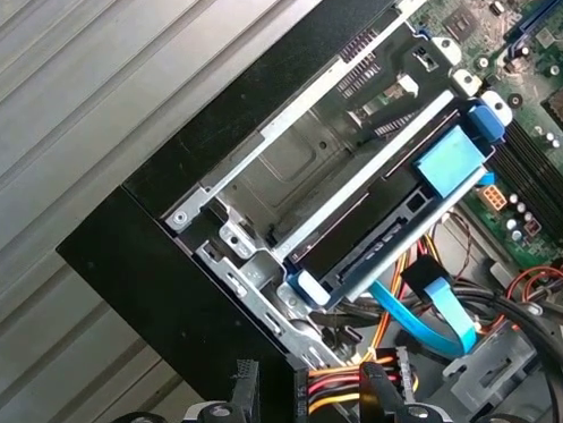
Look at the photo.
Of the disk at x=372, y=237 and the metal drive cage at x=293, y=159, which one is farther from the camera? the metal drive cage
what is distance of the point at x=526, y=323 to the camera 0.295 m
Are the camera and the point at x=392, y=167 separated by more than 0.4 m? Write 1 for yes and 0 for no. 0
distance from the point at x=28, y=372 to the disk at x=372, y=237? 0.295 m
How far is the point at x=419, y=168 from where the picture was taken? 0.194 m
